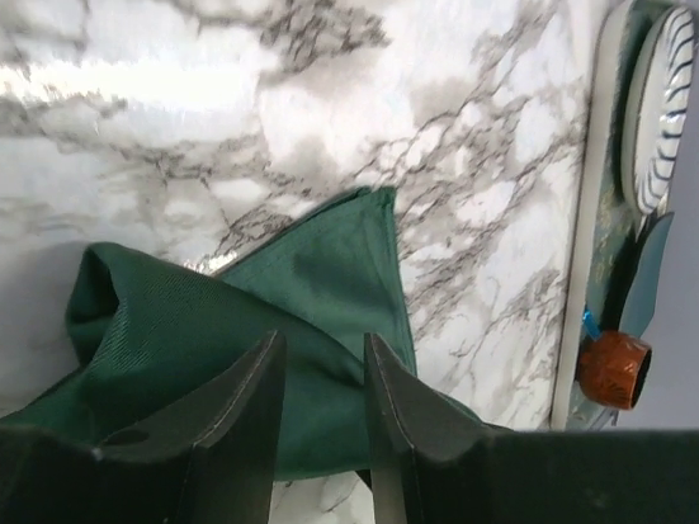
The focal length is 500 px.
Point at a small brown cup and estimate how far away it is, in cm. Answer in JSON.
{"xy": [614, 369], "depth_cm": 49.3}
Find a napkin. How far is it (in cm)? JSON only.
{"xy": [303, 287], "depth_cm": 20.4}
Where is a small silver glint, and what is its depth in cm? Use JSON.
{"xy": [206, 264], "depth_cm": 17.3}
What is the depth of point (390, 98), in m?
0.224
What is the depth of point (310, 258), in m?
0.204
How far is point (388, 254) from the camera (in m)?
0.244
